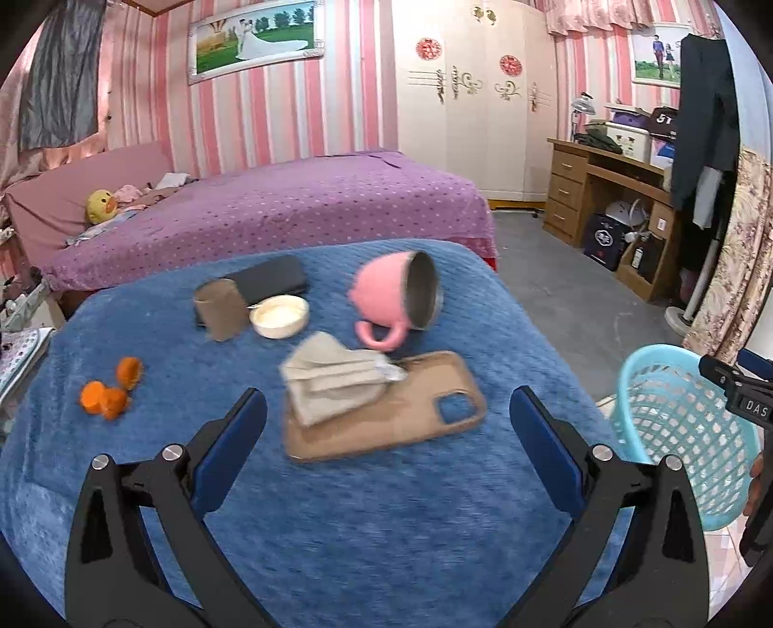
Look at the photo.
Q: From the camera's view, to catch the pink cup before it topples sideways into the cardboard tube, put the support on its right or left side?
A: left
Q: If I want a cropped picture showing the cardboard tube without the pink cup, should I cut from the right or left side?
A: right
